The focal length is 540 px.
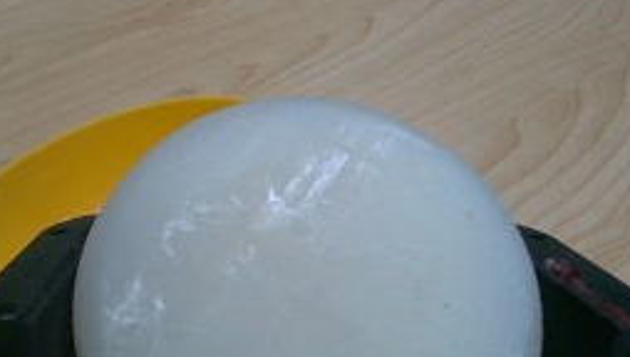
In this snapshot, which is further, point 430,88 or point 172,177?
point 430,88

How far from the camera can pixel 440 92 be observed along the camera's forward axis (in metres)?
0.295

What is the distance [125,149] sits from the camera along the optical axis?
177mm

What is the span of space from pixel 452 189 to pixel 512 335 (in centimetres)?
1.9

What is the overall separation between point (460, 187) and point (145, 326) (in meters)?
0.042

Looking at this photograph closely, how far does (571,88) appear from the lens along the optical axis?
31.8cm

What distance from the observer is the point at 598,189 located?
27.7 centimetres

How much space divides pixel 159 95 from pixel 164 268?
0.690 feet

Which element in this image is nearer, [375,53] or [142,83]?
[142,83]

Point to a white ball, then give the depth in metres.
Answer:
(308, 306), 0.059 metres

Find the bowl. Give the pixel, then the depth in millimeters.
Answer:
[31, 204], 163 millimeters

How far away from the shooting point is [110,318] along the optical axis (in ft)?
0.191

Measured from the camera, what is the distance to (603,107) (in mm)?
313

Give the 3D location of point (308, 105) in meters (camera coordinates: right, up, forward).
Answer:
(-0.001, 0.010, 0.073)

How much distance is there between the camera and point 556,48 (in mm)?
337

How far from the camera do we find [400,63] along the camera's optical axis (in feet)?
0.995

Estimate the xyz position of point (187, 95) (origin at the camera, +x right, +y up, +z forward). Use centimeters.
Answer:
(-6.2, 4.0, 25.9)

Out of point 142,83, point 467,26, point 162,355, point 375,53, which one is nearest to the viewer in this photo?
point 162,355
